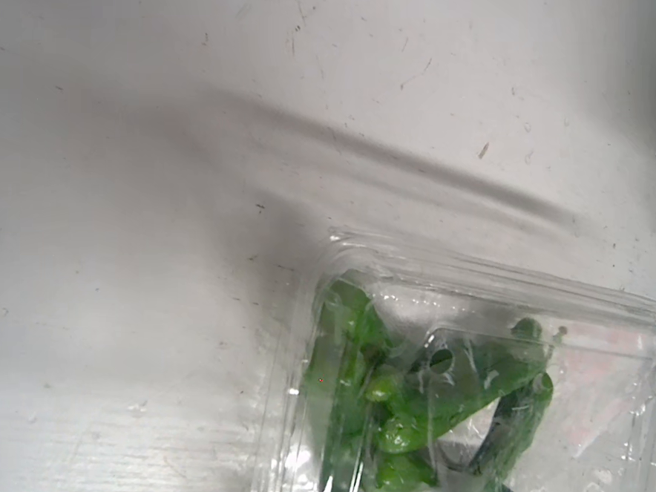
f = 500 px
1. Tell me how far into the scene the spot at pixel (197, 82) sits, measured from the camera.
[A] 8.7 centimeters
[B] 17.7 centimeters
[B]
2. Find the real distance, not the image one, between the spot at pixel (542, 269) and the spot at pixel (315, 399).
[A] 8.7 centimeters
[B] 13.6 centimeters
[B]
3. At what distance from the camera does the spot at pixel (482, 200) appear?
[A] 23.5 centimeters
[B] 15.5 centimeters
[A]
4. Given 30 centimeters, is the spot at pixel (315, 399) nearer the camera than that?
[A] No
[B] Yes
[B]
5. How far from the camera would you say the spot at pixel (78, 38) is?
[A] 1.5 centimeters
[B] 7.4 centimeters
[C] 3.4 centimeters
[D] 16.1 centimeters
[D]
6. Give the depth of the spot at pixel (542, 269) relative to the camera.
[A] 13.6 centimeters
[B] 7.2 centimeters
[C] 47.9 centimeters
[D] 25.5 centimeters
[D]
